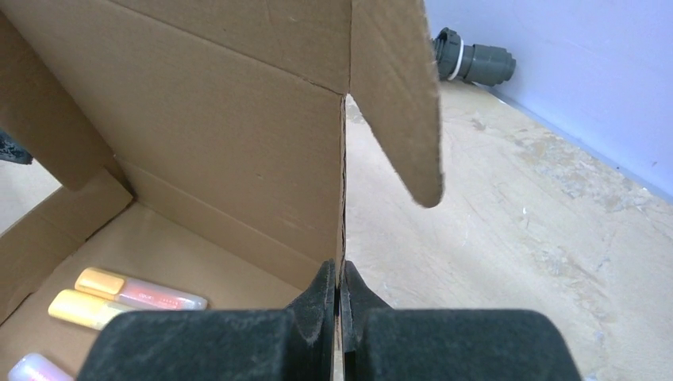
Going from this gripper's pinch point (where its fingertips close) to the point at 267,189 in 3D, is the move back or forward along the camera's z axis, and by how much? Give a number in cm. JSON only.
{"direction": "forward", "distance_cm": 5.6}

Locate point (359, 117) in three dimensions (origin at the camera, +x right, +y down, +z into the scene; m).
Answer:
(0.022, -0.104, 0.458)

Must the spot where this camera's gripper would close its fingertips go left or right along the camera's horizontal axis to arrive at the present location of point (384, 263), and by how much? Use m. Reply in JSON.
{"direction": "right", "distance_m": 0.043}

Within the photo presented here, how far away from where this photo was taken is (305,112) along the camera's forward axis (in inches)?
5.37

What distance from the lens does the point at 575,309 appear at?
1.057 ft

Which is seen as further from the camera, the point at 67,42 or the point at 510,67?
the point at 510,67

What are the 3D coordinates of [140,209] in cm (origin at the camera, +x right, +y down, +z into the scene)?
(-21.2, 1.5, 35.8)

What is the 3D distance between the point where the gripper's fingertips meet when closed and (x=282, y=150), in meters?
0.057

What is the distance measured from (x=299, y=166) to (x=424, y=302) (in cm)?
21.4

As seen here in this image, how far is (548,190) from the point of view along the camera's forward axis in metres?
0.401

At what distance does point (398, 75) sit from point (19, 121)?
0.929ft

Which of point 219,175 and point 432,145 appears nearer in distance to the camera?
point 432,145

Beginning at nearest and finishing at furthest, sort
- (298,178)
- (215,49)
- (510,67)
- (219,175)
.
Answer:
(215,49) → (298,178) → (219,175) → (510,67)

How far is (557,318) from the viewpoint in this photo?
0.317m

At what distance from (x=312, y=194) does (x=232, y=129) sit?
5.2 centimetres

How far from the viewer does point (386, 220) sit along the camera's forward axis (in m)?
0.369

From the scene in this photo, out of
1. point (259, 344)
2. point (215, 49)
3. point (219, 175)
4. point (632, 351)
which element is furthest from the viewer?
point (632, 351)

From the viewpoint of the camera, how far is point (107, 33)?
0.544 feet

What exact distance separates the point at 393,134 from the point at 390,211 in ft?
0.961

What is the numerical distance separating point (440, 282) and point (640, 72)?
33.6 centimetres

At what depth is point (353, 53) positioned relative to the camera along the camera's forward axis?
0.101 m

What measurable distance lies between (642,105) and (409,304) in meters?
0.368

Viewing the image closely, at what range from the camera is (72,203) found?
0.304m

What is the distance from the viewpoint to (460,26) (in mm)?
520

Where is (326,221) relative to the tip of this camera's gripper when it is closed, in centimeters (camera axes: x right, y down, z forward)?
(-0.7, -1.2, 4.7)

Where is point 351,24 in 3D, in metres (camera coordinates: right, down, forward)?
(0.002, -0.048, 0.096)
